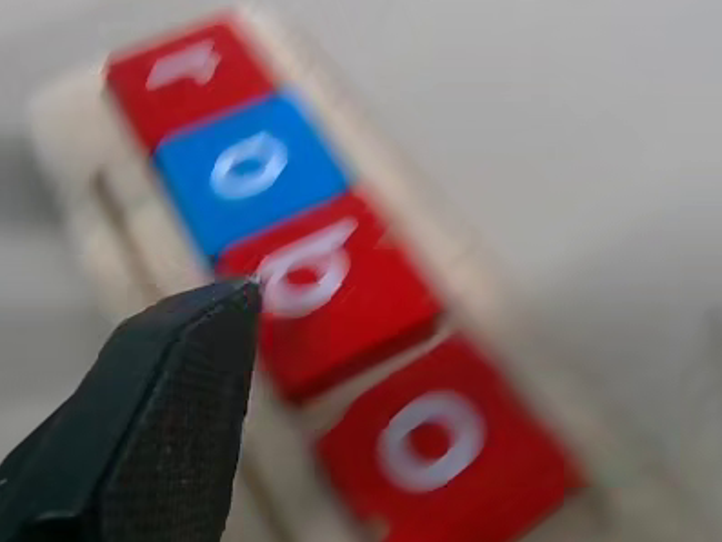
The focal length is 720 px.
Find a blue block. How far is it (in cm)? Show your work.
Location: (255, 166)
Edge pixels: (177, 205), (317, 134)
Span in pixels = √((317 − 177)² + (205 − 134)²) = 157 px
True span ≈ 3.1 cm
Distance from the camera = focal length × true span / span in pixels = 720 × 3.1 / 157 = 14.2 cm
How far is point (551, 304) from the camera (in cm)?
12.9
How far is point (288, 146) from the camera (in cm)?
14.6
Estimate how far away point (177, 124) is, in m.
0.151
